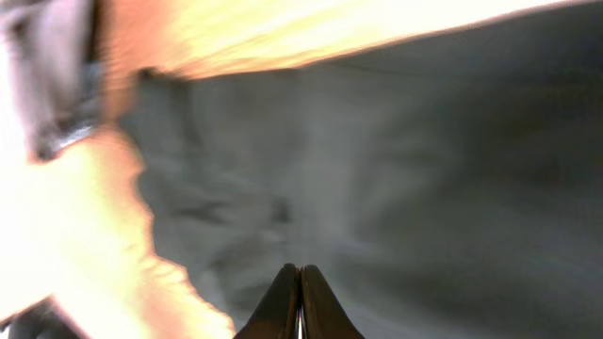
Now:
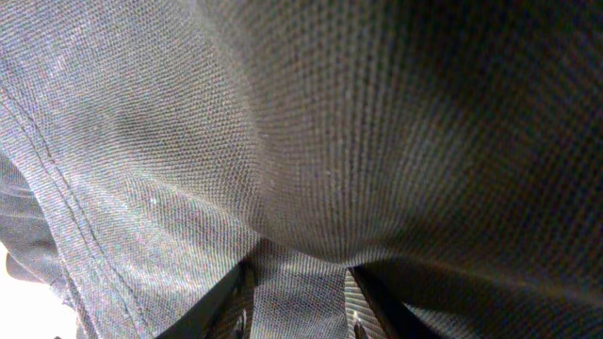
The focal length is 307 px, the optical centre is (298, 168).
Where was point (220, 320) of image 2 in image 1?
on the gripper
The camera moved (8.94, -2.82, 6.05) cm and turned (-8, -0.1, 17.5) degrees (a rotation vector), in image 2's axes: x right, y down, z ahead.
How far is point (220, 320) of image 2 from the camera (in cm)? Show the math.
Match in image 1: it moves with the camera, so can't triangulate
Estimated depth ≈ 6.3 cm
